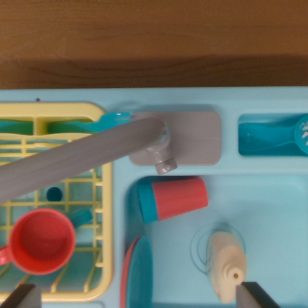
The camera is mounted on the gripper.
Please tell me the depth of the yellow rack seen at (93, 193) as seen from the camera.
[a] 273 millimetres [b] 424 millimetres
b

With the gripper opened to 110 millimetres, will the red mug seen at (42, 242) fit between the fingers?
[a] Yes [b] No
a

Next, the distance between the detergent seen at (226, 264) and the red mug seen at (42, 242).
[a] 301 millimetres [b] 109 millimetres [c] 181 millimetres [d] 502 millimetres
c

camera to the light blue sink seen at (291, 212) distance pls
[a] 679 millimetres [b] 427 millimetres
b

How far away does the detergent seen at (226, 264) sit from the point where this was shot?
[a] 341 millimetres [b] 588 millimetres
a

Is the grey faucet seen at (47, 168) or is the red mug seen at (42, 242) the farther one from the camera?
[a] the red mug [b] the grey faucet
a

